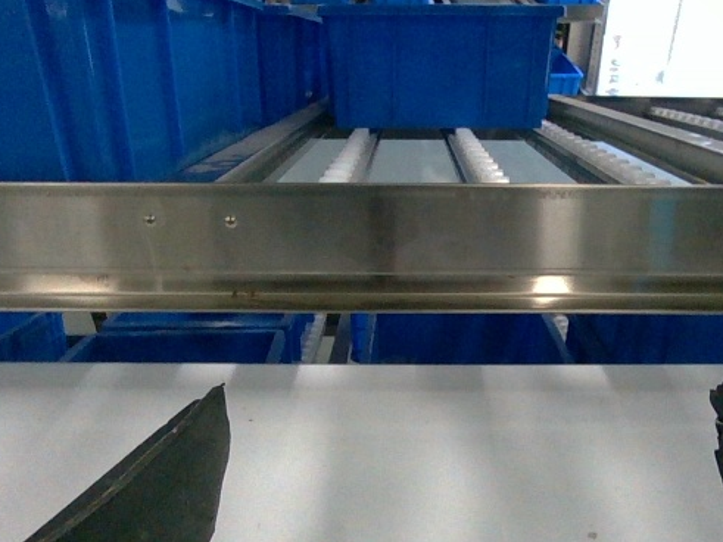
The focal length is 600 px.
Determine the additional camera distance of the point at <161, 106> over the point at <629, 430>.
approx. 8.8 centimetres
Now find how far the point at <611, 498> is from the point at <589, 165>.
approx. 42.7 centimetres
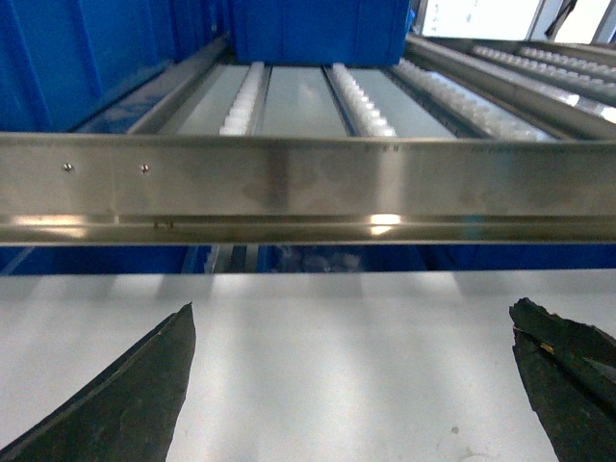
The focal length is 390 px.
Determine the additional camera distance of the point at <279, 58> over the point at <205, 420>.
approx. 43.6 centimetres
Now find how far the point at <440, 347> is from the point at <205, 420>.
approx. 21.6 centimetres
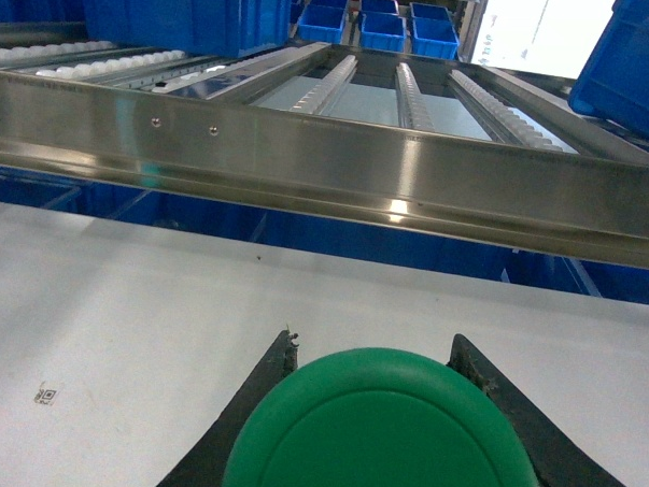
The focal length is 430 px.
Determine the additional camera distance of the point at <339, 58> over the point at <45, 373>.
approx. 85.0 centimetres
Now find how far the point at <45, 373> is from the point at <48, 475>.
approx. 9.0 centimetres
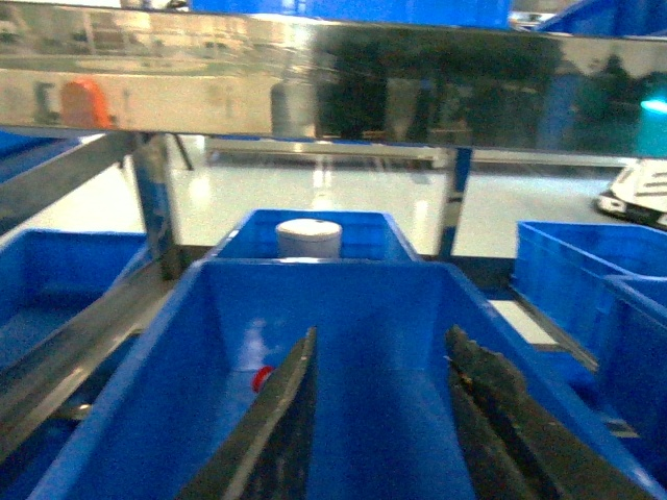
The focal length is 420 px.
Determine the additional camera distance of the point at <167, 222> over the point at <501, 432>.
approx. 86.7 centimetres
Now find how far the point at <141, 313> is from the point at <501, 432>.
approx. 86.9 centimetres
